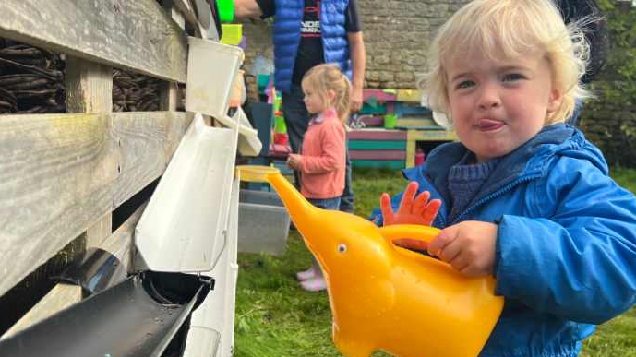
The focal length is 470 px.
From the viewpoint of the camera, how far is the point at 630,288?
2.71ft

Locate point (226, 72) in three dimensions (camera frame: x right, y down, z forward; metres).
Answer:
(-0.42, -0.49, 2.18)

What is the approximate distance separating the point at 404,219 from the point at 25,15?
0.78 meters

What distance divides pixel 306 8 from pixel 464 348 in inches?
115

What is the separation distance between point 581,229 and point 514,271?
0.47ft

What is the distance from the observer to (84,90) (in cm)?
99

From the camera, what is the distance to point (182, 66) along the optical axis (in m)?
2.14

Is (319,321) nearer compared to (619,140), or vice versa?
(319,321)

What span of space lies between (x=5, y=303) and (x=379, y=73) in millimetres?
8122

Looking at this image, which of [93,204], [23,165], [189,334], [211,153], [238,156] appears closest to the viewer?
[23,165]

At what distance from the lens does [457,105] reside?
1109 mm

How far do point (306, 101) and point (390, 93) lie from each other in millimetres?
5229

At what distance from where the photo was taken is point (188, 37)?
2245mm

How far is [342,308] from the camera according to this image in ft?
2.99

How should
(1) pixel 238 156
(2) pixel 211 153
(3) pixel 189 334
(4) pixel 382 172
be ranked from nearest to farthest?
1. (3) pixel 189 334
2. (2) pixel 211 153
3. (1) pixel 238 156
4. (4) pixel 382 172

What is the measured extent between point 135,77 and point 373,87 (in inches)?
271

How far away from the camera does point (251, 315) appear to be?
2.26m

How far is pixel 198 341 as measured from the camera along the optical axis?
116 centimetres

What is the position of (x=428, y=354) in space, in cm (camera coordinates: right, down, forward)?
(20, 33, 88)

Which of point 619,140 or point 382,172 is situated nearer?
point 382,172

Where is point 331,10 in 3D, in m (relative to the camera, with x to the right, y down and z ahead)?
(0.10, -1.16, 3.29)

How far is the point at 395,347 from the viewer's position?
90cm
